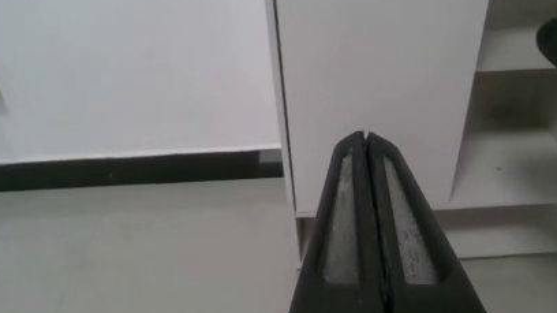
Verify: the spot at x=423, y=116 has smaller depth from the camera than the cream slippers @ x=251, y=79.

Not visible

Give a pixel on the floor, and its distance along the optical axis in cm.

x=98, y=284, 67 cm

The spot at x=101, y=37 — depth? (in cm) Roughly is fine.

68 cm

